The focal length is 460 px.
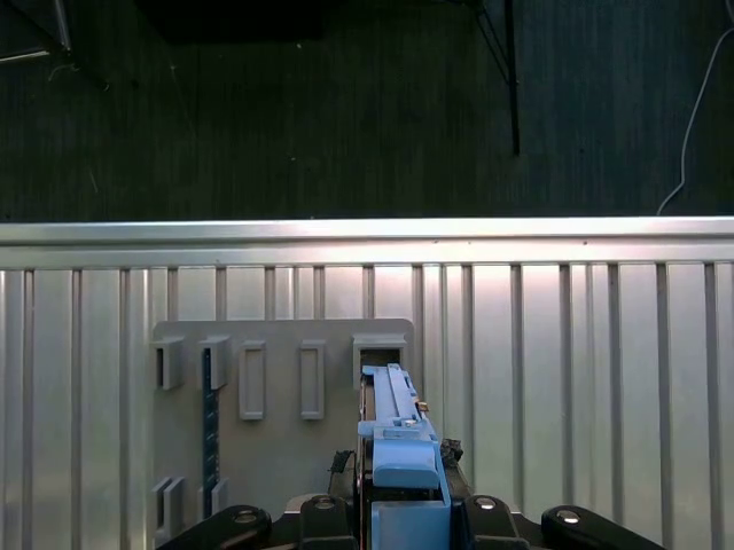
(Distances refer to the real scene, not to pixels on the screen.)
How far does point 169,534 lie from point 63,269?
223 mm

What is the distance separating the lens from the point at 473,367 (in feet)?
1.197

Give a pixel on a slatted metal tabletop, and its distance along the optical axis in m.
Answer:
[572,377], 0.365 m

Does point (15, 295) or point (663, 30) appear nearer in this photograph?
point (15, 295)

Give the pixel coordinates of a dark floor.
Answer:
[288,102]

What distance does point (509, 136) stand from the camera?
118.8 cm

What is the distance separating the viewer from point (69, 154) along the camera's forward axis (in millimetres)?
1190

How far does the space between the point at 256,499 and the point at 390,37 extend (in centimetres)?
118.3

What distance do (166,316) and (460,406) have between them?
9.72 inches

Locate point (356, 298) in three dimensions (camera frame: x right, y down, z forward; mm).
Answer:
(-9, 15, 366)

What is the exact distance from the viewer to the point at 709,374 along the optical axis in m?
0.364

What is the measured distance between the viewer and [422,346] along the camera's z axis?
365mm

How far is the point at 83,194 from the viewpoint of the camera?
1.186 metres

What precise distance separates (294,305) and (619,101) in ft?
3.978

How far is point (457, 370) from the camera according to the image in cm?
36.5

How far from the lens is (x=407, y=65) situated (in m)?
1.194

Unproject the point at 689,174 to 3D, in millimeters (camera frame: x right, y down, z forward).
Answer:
(856, -280, 1190)

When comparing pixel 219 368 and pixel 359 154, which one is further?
pixel 359 154

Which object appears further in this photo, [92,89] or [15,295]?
[92,89]
